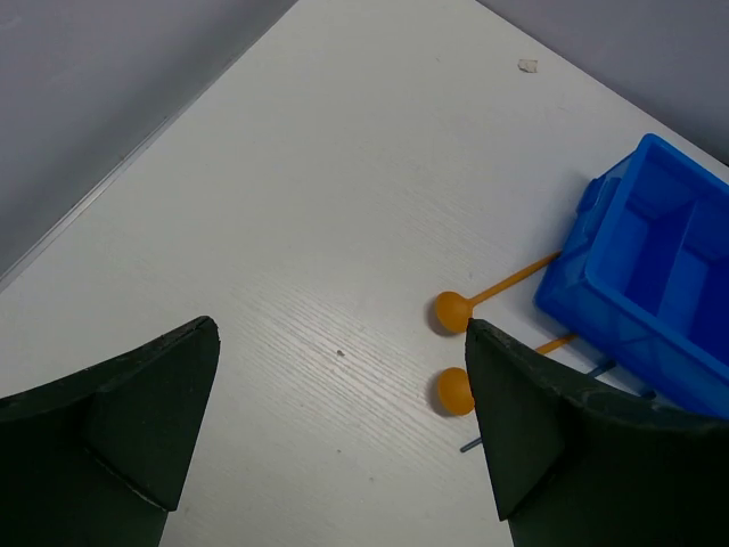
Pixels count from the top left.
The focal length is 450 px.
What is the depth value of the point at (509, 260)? 456 mm
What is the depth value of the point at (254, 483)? 342 mm
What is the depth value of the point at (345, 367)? 386 mm
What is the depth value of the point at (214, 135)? 433 mm
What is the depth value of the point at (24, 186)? 361 mm
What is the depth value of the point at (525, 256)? 462 mm
